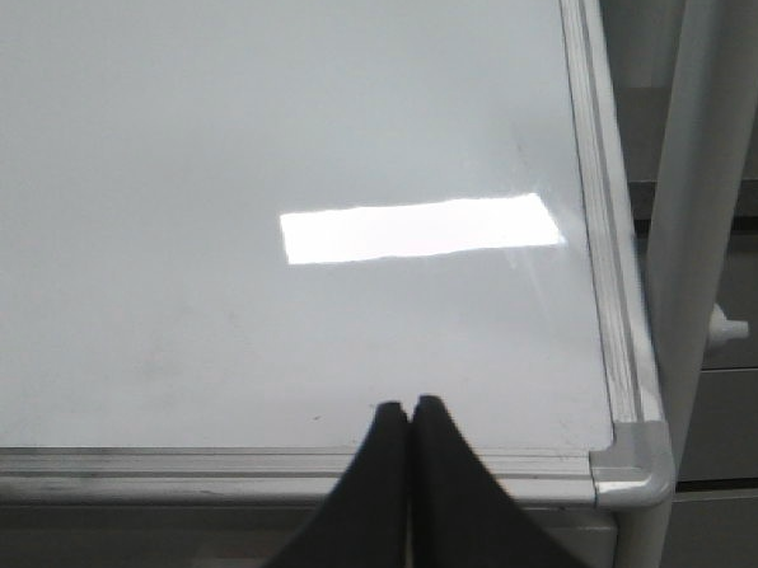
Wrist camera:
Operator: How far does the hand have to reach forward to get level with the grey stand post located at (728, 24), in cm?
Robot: 10.1 cm
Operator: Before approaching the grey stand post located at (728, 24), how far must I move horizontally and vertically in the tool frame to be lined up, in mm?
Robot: right 95 mm; up 76 mm
